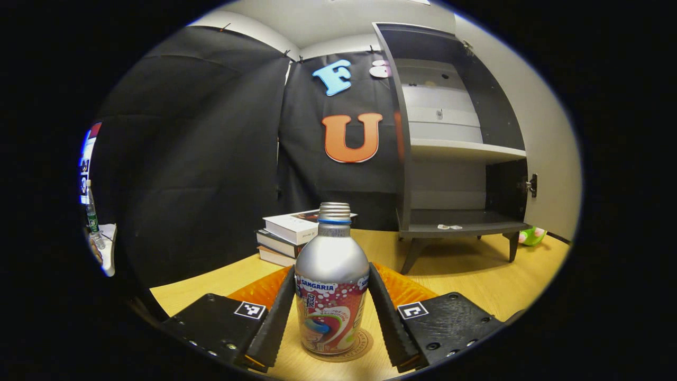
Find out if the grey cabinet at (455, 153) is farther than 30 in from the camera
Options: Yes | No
No
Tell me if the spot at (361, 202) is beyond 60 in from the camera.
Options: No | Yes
No
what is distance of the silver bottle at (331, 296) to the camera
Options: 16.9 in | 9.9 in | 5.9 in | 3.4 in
3.4 in
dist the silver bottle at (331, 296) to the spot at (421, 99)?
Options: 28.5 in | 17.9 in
28.5 in
